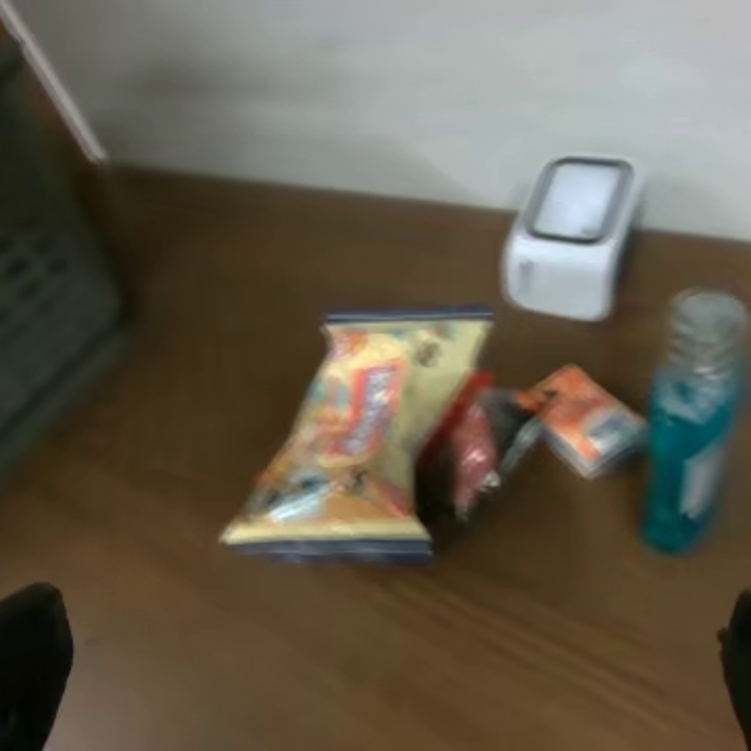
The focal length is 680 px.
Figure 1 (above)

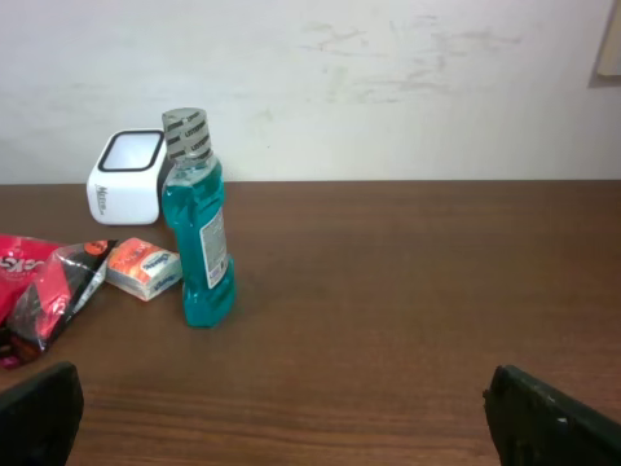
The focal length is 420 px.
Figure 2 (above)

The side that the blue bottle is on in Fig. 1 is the right.
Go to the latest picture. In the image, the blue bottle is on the left.
